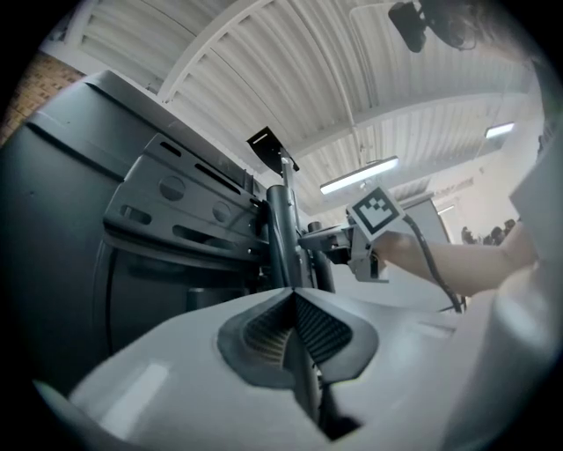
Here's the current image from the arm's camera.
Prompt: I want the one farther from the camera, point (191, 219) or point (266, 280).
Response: point (266, 280)

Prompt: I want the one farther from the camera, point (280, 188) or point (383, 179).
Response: point (383, 179)

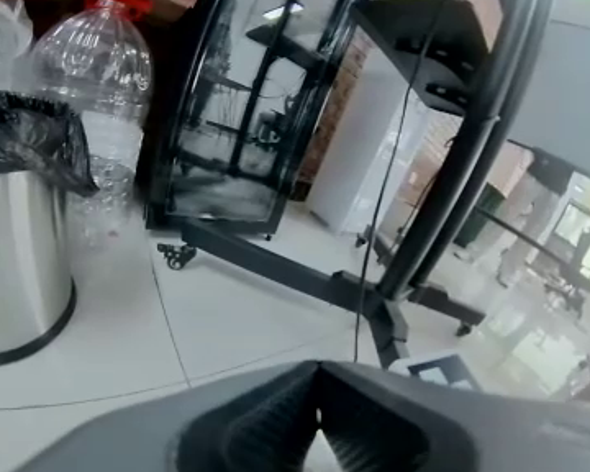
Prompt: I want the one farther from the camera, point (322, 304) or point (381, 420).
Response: point (322, 304)

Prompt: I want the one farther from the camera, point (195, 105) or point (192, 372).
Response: point (195, 105)

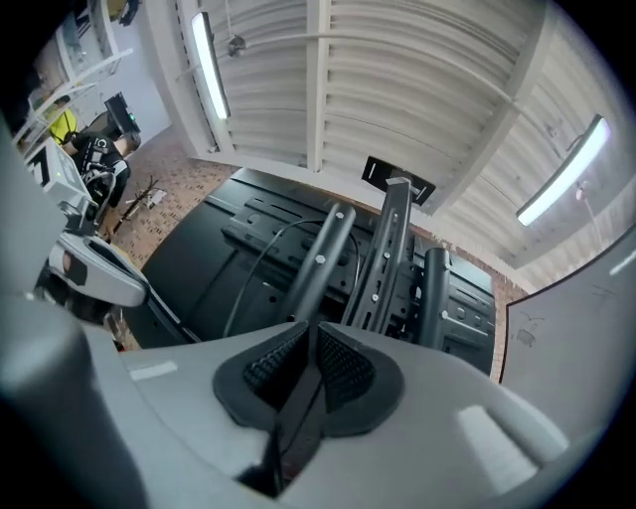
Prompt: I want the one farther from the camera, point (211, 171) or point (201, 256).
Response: point (211, 171)

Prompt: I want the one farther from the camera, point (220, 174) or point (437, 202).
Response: point (220, 174)

